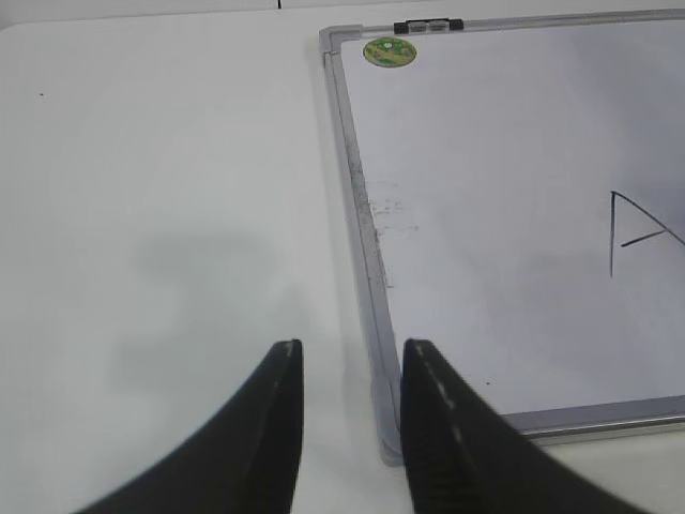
Q: Which one's further back, the point at [262, 90] or the table at [162, 193]?
(a) the table at [162, 193] (b) the point at [262, 90]
A: b
Q: Is the camera closer to the point at [415, 368] than to the point at [461, 480]?
(a) Yes (b) No
A: b
Q: What's the additional depth of the point at [196, 43] compared with the point at [429, 285]?
(a) 25.1 in (b) 8.0 in (c) 4.5 in (d) 14.2 in
A: b
Q: The point at [274, 410] or the point at [95, 107]: which one is farther away from the camera?
(a) the point at [95, 107] (b) the point at [274, 410]
A: a
Q: How far is the point at [429, 285] located from the table at [162, 193]?
(a) 14.9 in (b) 24.7 in (c) 41.0 in (d) 9.0 in
A: d
Q: How far off is the point at [196, 43] from the point at [415, 368]?
(a) 46.8 in (b) 21.6 in (c) 9.9 in (d) 101.6 in
A: b
Q: What's the as-the-crow-flies distance from the point at [461, 480] to the point at [95, 107]?
(a) 43.7 in (b) 20.4 in
A: b
Q: So how far is the point at [262, 90] from the point at [274, 410]?
(a) 18.4 in (b) 39.3 in (c) 26.9 in (d) 57.5 in
A: a
